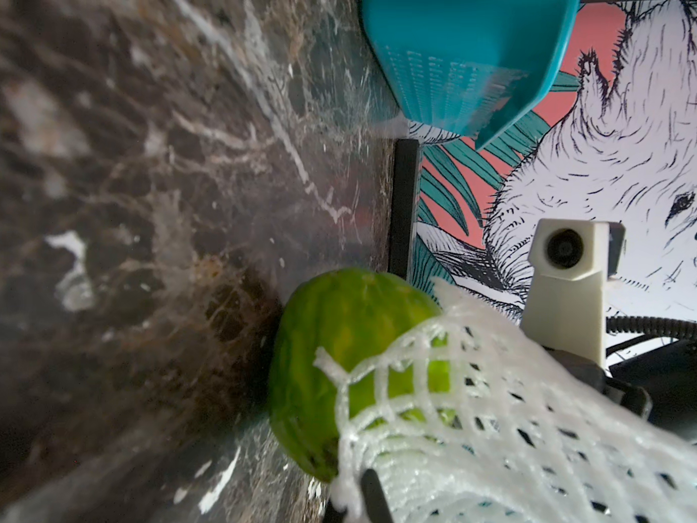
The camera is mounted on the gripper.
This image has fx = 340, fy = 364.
Relative to my fingertips, how far to the side is the blue basket at (x=469, y=57) in millimeters?
Right: 64 millimeters.
For pointing straight at the blue basket at (x=469, y=57), is the needed shift up or down in the camera frame?
Up.
